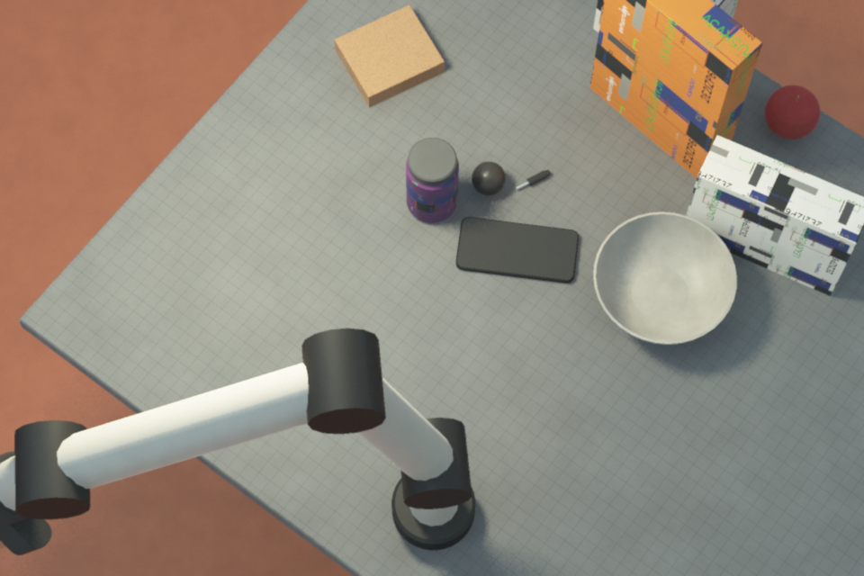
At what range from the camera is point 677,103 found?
2387 millimetres

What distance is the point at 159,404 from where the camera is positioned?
7.776 ft

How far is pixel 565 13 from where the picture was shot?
8.479 feet

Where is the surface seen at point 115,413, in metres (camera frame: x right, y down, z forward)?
(-0.518, 0.206, 3.231)

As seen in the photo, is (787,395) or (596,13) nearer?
(787,395)

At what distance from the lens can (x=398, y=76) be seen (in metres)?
2.513

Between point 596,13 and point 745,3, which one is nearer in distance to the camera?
point 596,13

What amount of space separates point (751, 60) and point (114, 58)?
1.547 metres

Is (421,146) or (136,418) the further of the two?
(421,146)

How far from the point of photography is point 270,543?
3.148 m

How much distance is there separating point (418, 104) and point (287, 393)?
744mm

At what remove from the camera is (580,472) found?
2340mm

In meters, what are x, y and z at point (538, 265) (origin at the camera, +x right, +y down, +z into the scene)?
(0.132, -0.027, 2.435)

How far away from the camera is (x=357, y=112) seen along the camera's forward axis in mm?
2526

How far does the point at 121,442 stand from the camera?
1932mm

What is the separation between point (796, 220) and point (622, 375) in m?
0.281

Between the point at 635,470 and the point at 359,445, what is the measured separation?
1.082ft

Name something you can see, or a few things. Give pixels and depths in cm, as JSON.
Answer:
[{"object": "box", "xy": [777, 214], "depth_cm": 231.0}, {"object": "jar", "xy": [432, 180], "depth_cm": 235.6}]
